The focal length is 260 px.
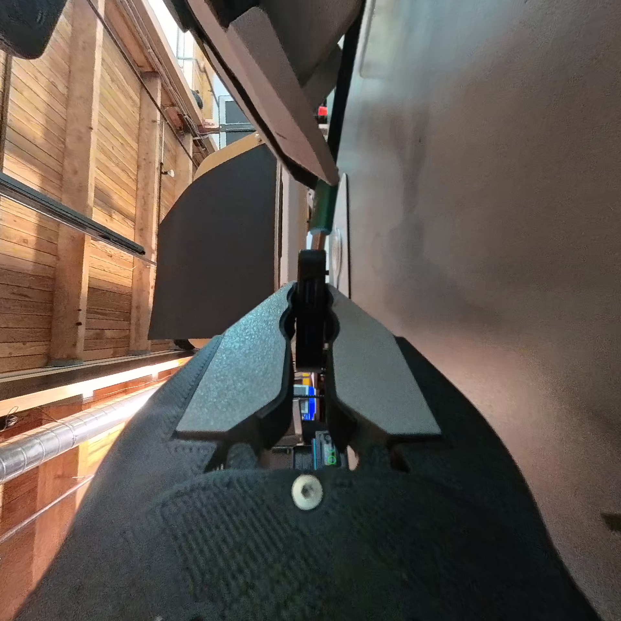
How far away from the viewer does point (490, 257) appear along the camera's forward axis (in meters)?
0.097

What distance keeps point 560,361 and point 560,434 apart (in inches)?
0.79

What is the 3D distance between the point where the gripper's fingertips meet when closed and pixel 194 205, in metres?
0.424

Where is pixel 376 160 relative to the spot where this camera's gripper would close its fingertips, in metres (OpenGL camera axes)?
(0.063, 0.127, -0.095)

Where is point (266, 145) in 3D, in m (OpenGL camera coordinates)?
(-0.065, 0.242, -0.382)

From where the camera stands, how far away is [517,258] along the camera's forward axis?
86 millimetres

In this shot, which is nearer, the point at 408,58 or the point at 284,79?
the point at 284,79

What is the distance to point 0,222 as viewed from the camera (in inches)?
89.63

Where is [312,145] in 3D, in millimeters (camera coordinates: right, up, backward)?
(1, 71, -112)

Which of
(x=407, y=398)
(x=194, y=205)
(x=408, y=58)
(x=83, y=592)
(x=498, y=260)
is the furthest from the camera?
(x=194, y=205)

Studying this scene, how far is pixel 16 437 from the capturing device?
1770 mm

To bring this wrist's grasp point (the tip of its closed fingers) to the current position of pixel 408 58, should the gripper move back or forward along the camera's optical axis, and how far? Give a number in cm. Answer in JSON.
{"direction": "forward", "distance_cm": 2.2}

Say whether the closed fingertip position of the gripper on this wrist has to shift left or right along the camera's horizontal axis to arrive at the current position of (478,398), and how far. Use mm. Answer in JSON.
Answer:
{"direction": "right", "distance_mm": 68}

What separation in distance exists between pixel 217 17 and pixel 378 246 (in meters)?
0.184

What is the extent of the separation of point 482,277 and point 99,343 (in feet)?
14.248

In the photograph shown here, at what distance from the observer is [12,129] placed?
2380 millimetres

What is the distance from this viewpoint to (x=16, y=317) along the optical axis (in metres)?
2.398

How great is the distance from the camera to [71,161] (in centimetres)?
289.3

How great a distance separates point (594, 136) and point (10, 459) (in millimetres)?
2694

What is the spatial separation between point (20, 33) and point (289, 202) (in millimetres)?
241

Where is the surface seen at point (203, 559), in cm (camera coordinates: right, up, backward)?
(-1.7, -4.0, -4.2)

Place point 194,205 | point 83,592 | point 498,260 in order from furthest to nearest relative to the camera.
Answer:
point 194,205
point 498,260
point 83,592

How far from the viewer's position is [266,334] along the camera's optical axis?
0.313 feet

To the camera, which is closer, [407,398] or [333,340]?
[407,398]

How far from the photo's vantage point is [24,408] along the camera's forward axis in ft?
5.874

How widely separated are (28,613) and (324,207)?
13.9cm

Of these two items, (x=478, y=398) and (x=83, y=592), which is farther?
(x=478, y=398)
